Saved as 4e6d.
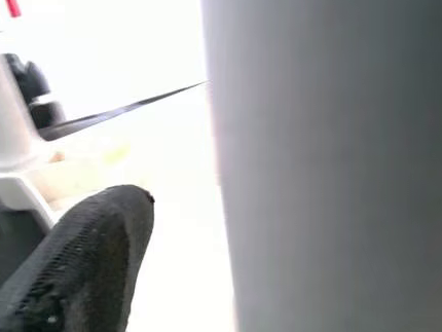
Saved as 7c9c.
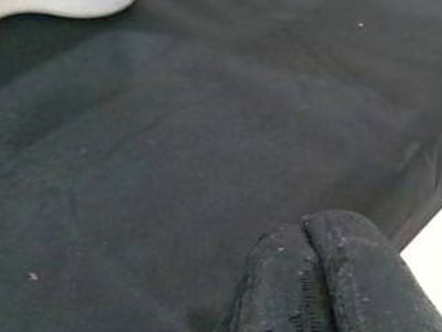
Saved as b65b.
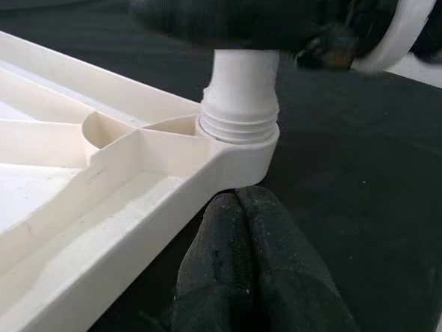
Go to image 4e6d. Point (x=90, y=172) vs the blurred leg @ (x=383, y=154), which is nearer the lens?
the blurred leg @ (x=383, y=154)
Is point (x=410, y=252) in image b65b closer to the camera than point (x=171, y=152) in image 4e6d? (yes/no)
yes
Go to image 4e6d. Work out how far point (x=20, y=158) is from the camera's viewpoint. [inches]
14.5 inches
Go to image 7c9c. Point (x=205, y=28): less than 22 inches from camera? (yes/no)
yes
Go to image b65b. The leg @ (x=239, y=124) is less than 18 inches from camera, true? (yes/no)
yes
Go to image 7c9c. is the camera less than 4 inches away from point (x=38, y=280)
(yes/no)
no
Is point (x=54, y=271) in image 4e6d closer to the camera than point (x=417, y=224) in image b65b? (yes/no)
yes
